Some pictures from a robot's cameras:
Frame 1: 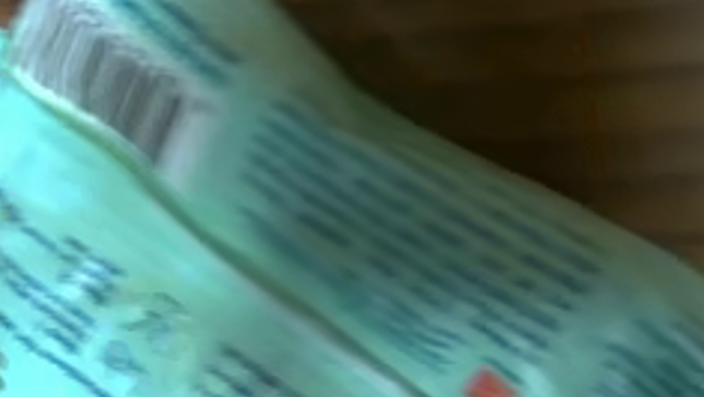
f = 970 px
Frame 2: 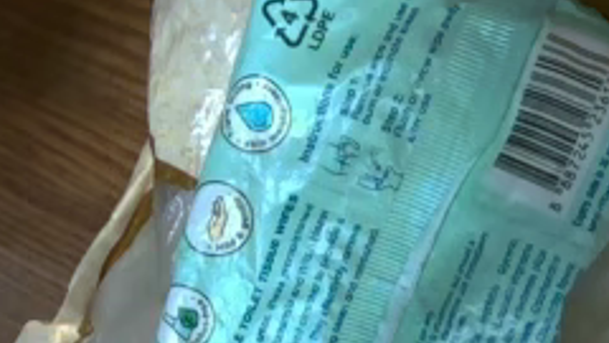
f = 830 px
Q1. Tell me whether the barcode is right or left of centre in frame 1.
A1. Left

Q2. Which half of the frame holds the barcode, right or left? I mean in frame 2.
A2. Right

